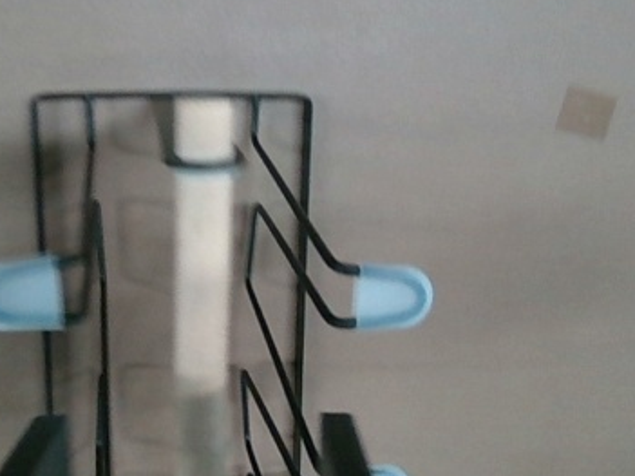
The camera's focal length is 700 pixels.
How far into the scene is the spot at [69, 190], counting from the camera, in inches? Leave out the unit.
13.0
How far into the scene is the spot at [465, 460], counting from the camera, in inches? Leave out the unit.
16.9
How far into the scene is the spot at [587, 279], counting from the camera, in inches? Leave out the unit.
16.2
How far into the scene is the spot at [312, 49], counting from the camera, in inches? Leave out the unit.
13.3
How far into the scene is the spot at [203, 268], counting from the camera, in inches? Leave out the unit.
12.5
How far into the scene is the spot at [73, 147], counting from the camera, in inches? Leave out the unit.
12.8
